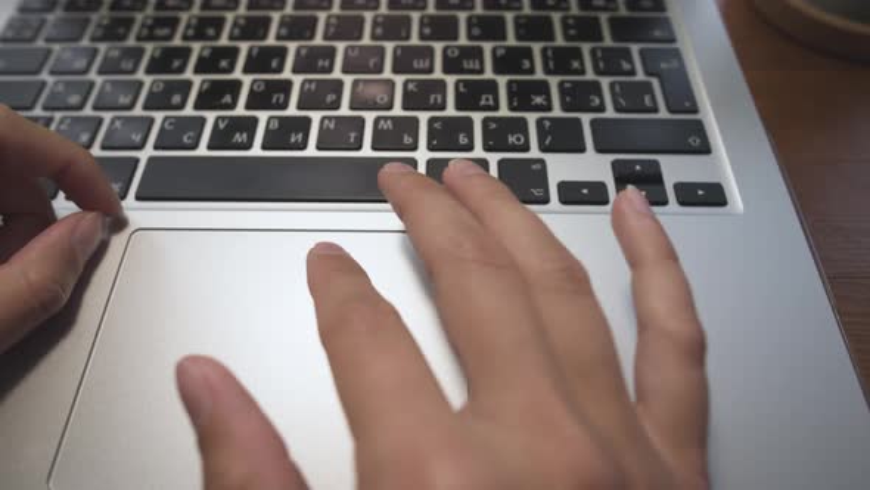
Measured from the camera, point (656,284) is 23.0 centimetres away.
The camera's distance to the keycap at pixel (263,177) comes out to 26.1 centimetres.
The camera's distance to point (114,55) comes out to 29.5 centimetres.
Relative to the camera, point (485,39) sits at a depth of 29.7 centimetres.
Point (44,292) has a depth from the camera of 22.5 centimetres.
